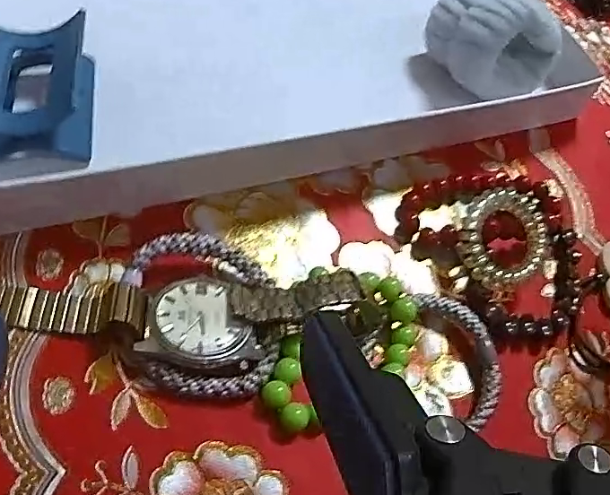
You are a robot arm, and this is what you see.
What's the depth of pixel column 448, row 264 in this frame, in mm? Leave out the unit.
226
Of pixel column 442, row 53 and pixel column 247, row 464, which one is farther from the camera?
pixel column 442, row 53
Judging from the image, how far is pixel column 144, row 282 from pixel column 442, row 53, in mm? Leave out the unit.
188
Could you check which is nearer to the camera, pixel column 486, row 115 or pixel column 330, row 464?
pixel column 330, row 464
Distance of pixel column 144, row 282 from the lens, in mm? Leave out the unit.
189
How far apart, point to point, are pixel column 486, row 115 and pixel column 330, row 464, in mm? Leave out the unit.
164
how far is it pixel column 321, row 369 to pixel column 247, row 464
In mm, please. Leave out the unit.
78
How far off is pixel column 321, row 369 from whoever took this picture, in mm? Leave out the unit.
109
